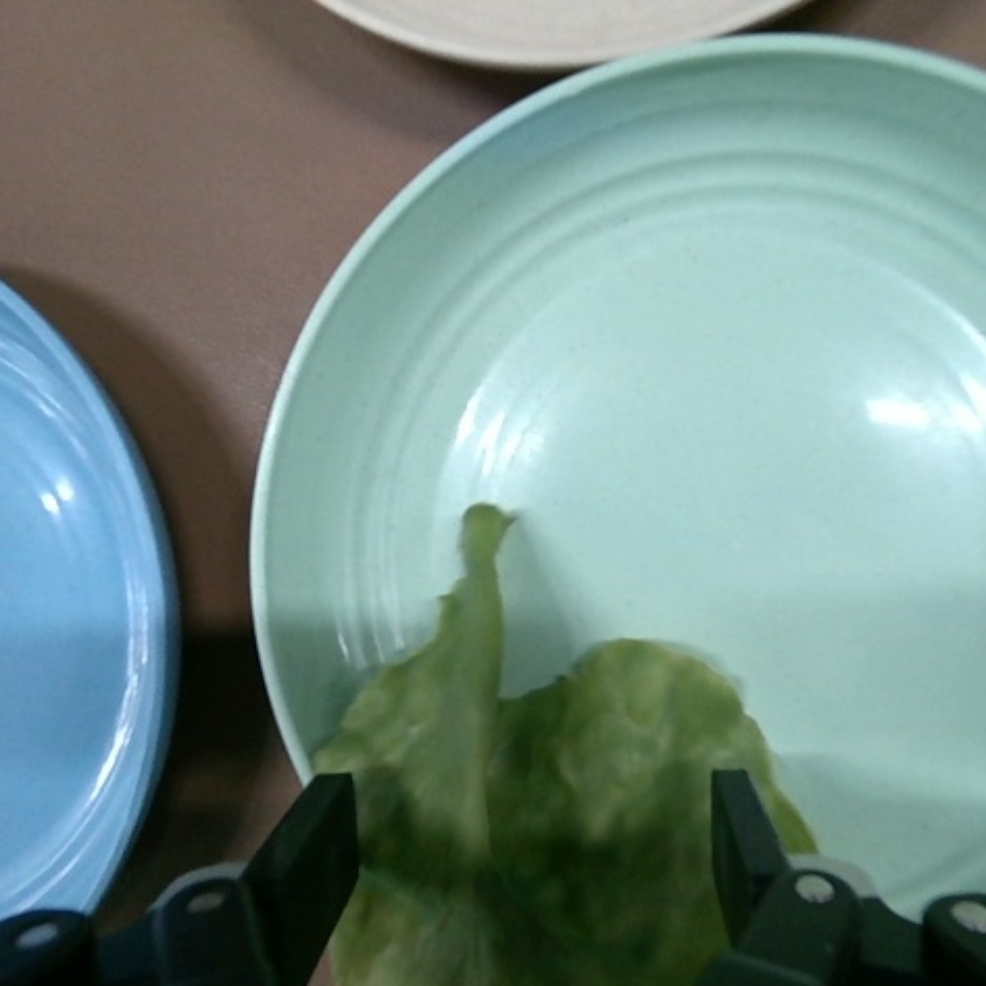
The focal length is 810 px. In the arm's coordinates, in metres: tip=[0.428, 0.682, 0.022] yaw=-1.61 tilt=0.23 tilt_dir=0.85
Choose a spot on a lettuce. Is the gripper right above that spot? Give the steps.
Lettuce: at (536, 824)
Where the gripper would land: (533, 797)
Error right in the image ≈ 0.003 m
Error up in the image ≈ -0.002 m
Image right, in the arm's axes = (cos(yaw), sin(yaw)) = (cos(-1.61), sin(-1.61)) = (-0.039, -0.999)
Image up, in the arm's axes = (-sin(yaw), cos(yaw)) = (0.999, -0.039)
Move = error right × image right + error up × image up = 0.003 × (-0.039, -0.999) + (-0.002) × (0.999, -0.039) = (-0.002, -0.003) m
New position = tip + move = (0.428, 0.682) + (-0.002, -0.003) = (0.426, 0.679) m
Length of the move = √((-0.002)² + (-0.003)²) = 0.004 m
Lined up (within 0.02 m)? 0.004 < 0.02, so yes
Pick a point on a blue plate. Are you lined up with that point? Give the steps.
Blue plate: at (46, 624)
Where the gripper would land: (533, 797)
Error right in the image ≈ -0.136 m
Error up in the image ≈ 0.031 m
Image right, in the arm's axes = (cos(yaw), sin(yaw)) = (cos(-1.61), sin(-1.61)) = (-0.039, -0.999)
Image up, in the arm's axes = (-sin(yaw), cos(yaw)) = (0.999, -0.039)
Move = error right × image right + error up × image up = -0.136 × (-0.039, -0.999) + 0.031 × (0.999, -0.039) = (0.036, 0.135) m
New position = tip + move = (0.428, 0.682) + (0.036, 0.135) = (0.464, 0.817) m
Length of the move = √(0.036² + 0.135²) = 0.140 m
Lined up (within 0.02 m)? 0.140 ≥ 0.02, so no
